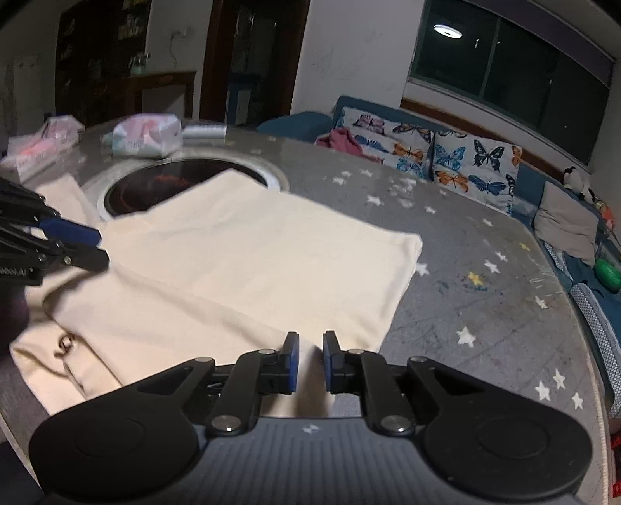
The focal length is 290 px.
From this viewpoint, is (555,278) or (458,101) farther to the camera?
(458,101)

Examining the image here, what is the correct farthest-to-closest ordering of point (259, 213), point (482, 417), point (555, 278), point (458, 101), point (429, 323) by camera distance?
point (458, 101)
point (555, 278)
point (259, 213)
point (429, 323)
point (482, 417)

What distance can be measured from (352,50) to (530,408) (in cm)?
213.7

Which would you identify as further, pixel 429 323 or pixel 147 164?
pixel 147 164

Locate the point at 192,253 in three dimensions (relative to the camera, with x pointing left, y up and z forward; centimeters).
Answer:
(10.6, 1.4, 24.5)

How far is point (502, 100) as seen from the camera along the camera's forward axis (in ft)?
6.014

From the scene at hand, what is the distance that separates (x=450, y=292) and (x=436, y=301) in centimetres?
2.8

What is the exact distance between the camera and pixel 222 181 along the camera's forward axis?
14.13 inches

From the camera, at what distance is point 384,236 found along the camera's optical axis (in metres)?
0.308

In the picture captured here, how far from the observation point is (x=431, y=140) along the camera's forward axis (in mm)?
1559

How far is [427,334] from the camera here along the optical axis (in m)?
0.221

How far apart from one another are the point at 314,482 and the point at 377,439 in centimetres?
1.7

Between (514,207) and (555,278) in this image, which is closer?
(555,278)

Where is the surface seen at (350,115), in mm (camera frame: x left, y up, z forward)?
(-253, 965, 1634)

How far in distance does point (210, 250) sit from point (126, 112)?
6.825 ft

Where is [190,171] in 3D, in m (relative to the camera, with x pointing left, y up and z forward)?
(0.185, 0.149, 0.402)

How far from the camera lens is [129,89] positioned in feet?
4.684

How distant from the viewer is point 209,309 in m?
0.169

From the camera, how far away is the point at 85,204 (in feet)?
0.916

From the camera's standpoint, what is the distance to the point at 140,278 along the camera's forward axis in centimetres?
19.5

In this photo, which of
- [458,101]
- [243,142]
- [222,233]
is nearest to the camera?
[222,233]

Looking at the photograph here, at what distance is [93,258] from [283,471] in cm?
20.8

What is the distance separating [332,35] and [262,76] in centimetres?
200.0
